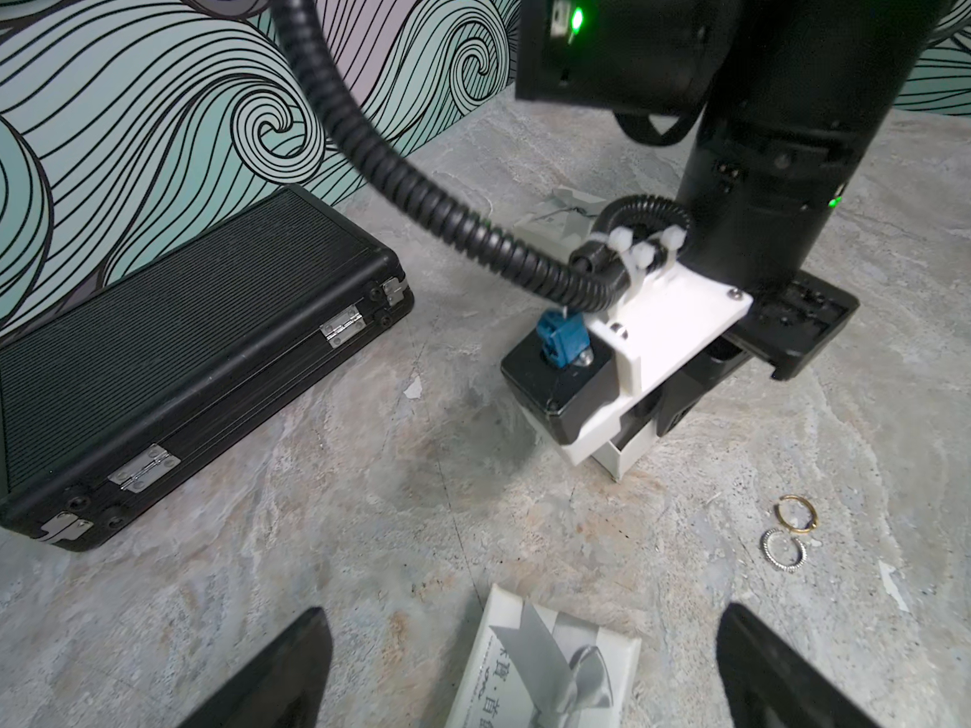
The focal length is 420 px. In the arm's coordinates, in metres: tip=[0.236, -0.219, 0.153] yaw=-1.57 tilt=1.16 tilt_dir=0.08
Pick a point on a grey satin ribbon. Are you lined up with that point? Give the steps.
Grey satin ribbon: pixel (566, 684)
Going straight down, the gripper lands at: (566, 674)
Gap right in the image ~ 0.000 m
Gap up in the image ~ -0.003 m
Image right, in the arm's axes = (cos(yaw), sin(yaw)) = (cos(-1.57), sin(-1.57)) = (0.001, -1.000)
Image up, in the arm's axes = (-sin(yaw), cos(yaw)) = (1.000, 0.001)
Move = gap right * image right + gap up * image up = 0.000 * (0.001, -1.000) + (-0.003) * (1.000, 0.001) = (-0.003, 0.000) m
Target = tip + move = (0.236, -0.219) + (-0.003, 0.000) = (0.233, -0.219) m
Length of the move = sqrt((-0.003)**2 + 0.000**2) = 0.003 m
Lined up (within 0.02 m)? 0.003 < 0.02, so yes
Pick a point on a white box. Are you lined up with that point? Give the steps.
White box: pixel (541, 650)
Going straight down, the gripper lands at: (566, 674)
Gap right in the image ~ -0.010 m
Gap up in the image ~ 0.009 m
Image right, in the arm's axes = (cos(yaw), sin(yaw)) = (cos(-1.57), sin(-1.57)) = (0.001, -1.000)
Image up, in the arm's axes = (-sin(yaw), cos(yaw)) = (1.000, 0.001)
Move = gap right * image right + gap up * image up = -0.010 * (0.001, -1.000) + 0.009 * (1.000, 0.001) = (0.009, 0.010) m
Target = tip + move = (0.236, -0.219) + (0.009, 0.010) = (0.245, -0.209) m
Length of the move = sqrt(0.009**2 + 0.010**2) = 0.013 m
Lined up (within 0.02 m)? 0.013 < 0.02, so yes
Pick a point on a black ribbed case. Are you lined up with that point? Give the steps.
Black ribbed case: pixel (122, 393)
Going straight down, the gripper lands at: (566, 674)
Gap right in the image ~ -0.304 m
Gap up in the image ~ 0.160 m
Image right, in the arm's axes = (cos(yaw), sin(yaw)) = (cos(-1.57), sin(-1.57)) = (0.001, -1.000)
Image up, in the arm's axes = (-sin(yaw), cos(yaw)) = (1.000, 0.001)
Move = gap right * image right + gap up * image up = -0.304 * (0.001, -1.000) + 0.160 * (1.000, 0.001) = (0.160, 0.304) m
Target = tip + move = (0.236, -0.219) + (0.160, 0.304) = (0.396, 0.085) m
Length of the move = sqrt(0.160**2 + 0.304**2) = 0.344 m
Lined up (within 0.02 m)? 0.344 >= 0.02, so no
